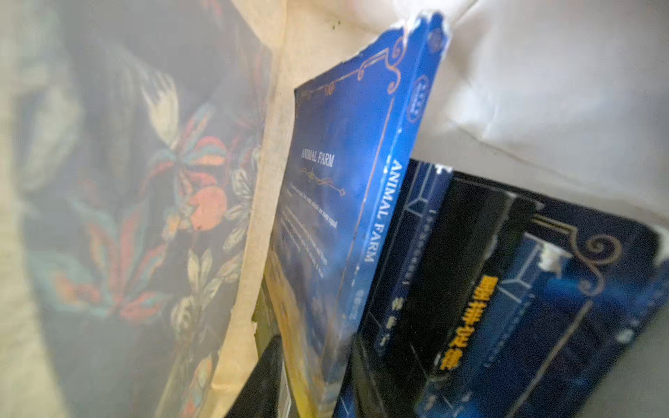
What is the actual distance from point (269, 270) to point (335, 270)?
101 millimetres

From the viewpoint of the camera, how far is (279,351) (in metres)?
0.086

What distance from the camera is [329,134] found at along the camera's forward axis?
11.3 centimetres

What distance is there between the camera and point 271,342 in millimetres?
85

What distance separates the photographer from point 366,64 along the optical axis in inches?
3.52

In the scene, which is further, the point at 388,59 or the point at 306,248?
the point at 306,248

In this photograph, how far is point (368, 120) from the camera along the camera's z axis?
0.084 meters

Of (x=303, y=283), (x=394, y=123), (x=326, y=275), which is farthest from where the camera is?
(x=303, y=283)

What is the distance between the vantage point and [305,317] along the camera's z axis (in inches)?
4.34

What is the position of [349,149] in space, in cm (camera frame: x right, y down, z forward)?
(1.1, -2.3, 9.3)

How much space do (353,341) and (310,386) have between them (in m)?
0.032

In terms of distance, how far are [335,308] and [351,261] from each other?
0.019m

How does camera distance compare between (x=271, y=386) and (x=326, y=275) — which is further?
(x=326, y=275)

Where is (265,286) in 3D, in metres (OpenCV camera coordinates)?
(-0.045, 0.055, 0.183)

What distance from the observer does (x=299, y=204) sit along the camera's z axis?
0.461ft

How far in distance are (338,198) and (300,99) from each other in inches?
3.39

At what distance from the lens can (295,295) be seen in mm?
126
